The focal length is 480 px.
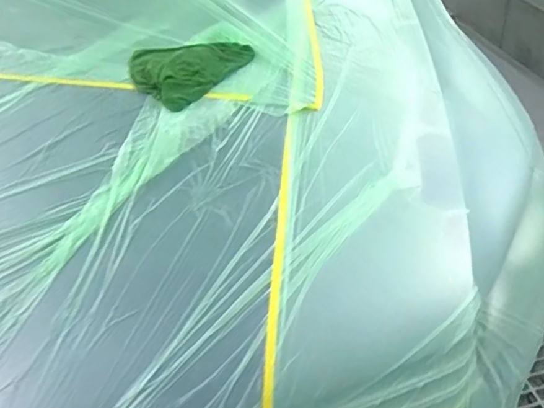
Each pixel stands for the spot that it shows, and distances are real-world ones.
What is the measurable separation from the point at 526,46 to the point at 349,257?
177.3 cm

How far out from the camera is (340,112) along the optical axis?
3.104 ft

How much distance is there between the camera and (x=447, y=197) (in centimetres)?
86.6

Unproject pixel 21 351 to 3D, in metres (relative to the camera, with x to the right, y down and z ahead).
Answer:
(-0.369, 0.217, 0.712)

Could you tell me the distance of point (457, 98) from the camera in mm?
975

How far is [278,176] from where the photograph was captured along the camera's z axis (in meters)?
0.87

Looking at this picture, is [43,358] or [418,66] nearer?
[43,358]

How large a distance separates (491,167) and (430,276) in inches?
10.05

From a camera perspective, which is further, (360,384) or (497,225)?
(497,225)

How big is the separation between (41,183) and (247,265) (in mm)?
363

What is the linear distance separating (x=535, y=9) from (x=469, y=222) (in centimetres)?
161.8

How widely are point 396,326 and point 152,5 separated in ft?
2.61

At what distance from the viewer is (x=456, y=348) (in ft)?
2.57

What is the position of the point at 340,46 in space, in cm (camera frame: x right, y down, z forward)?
(14.7, -33.7, 103.7)

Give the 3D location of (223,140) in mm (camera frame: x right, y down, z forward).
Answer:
(-89, -117, 893)

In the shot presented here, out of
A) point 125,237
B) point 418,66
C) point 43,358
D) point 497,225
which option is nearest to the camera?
point 43,358

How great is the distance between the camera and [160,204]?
2.708ft

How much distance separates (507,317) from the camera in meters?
0.85

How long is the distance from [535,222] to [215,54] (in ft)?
2.30

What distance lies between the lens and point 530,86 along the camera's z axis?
6.850ft

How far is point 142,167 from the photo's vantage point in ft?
2.76

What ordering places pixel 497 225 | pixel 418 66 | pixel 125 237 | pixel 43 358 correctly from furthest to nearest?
pixel 418 66
pixel 497 225
pixel 125 237
pixel 43 358

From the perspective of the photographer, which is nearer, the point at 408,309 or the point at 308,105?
the point at 408,309
